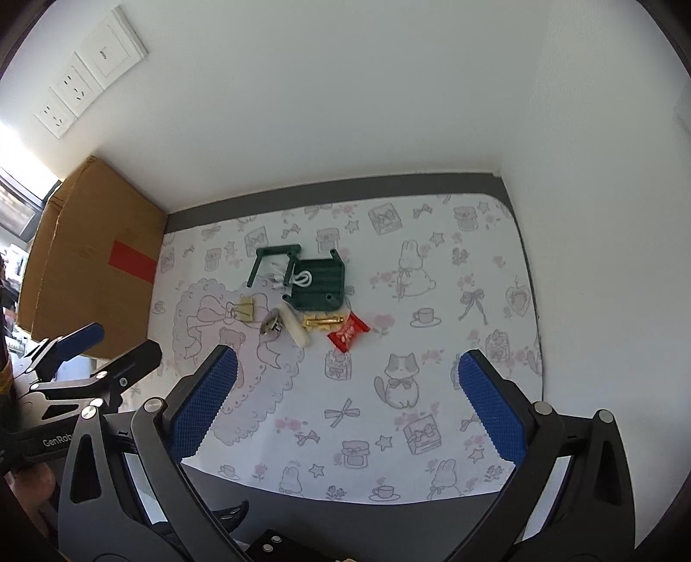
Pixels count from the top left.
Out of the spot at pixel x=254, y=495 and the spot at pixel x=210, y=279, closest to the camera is the spot at pixel x=254, y=495.
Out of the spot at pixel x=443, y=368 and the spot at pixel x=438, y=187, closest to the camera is the spot at pixel x=443, y=368.
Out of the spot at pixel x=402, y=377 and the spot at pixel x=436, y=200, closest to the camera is the spot at pixel x=402, y=377.
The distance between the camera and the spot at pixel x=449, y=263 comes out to 0.32 metres.
